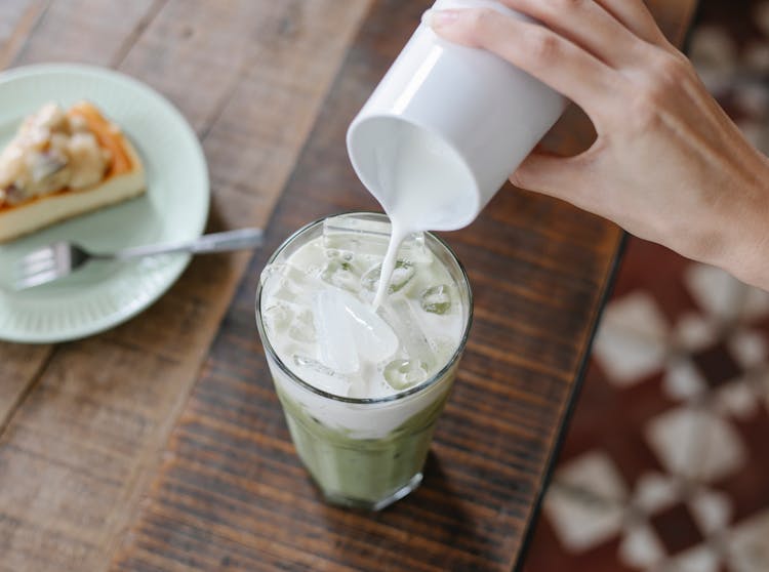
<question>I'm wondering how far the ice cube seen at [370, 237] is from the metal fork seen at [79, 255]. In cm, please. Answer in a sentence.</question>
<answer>In the real scene, the metal fork seen at [79, 255] and the ice cube seen at [370, 237] are separated by 18.3 cm, point to point.</answer>
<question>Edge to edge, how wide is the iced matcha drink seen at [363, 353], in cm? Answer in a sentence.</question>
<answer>The physical width of the iced matcha drink seen at [363, 353] comes out to 8.2 cm.</answer>
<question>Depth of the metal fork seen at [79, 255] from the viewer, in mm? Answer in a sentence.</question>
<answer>Relative to the camera, the metal fork seen at [79, 255] sits at a depth of 684 mm.</answer>
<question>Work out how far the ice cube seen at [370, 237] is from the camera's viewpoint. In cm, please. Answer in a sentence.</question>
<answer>The z-distance from the camera to the ice cube seen at [370, 237] is 57.7 cm.</answer>
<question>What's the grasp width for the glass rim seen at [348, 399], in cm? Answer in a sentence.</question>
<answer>The glass rim seen at [348, 399] is approximately 8.4 cm in width.</answer>
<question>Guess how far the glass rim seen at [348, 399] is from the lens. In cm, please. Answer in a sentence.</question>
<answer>Measured from the camera, the glass rim seen at [348, 399] is 52.4 cm away.</answer>
